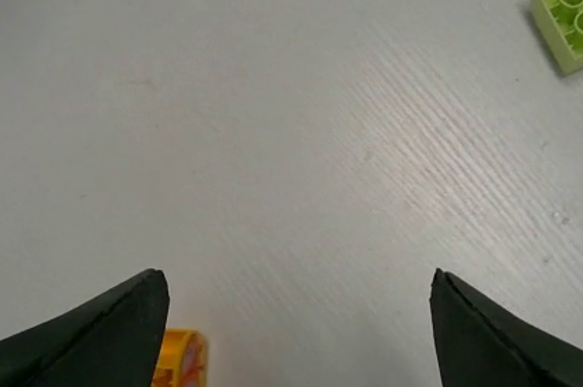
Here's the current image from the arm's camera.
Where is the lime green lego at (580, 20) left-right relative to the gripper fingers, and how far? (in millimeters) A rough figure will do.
right by 136 mm
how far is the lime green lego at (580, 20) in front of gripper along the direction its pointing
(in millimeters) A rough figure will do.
about 175 mm
